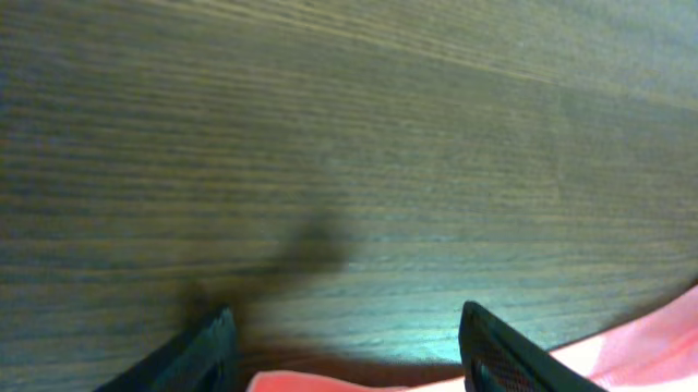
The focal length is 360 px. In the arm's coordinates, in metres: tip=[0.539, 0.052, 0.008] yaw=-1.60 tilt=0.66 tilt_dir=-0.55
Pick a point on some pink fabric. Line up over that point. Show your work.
Pink fabric: pixel (638, 358)
Going straight down, the gripper lands at: (325, 307)
Gap right in the image ≈ 0.157 m
Gap up in the image ≈ -0.034 m
Image right, in the arm's axes = (cos(yaw), sin(yaw)) = (cos(-1.60), sin(-1.60)) = (-0.029, -1.000)
Image up, in the arm's axes = (-sin(yaw), cos(yaw)) = (1.000, -0.029)
Move = gap right * image right + gap up * image up = 0.157 * (-0.029, -1.000) + (-0.034) * (1.000, -0.029) = (-0.039, -0.156) m
Target = tip + move = (0.539, 0.052) + (-0.039, -0.156) = (0.500, -0.104) m
Length of the move = sqrt((-0.039)^2 + (-0.156)^2) = 0.161 m
Lined up already (within 0.02 m)? 0.161 >= 0.02, so no
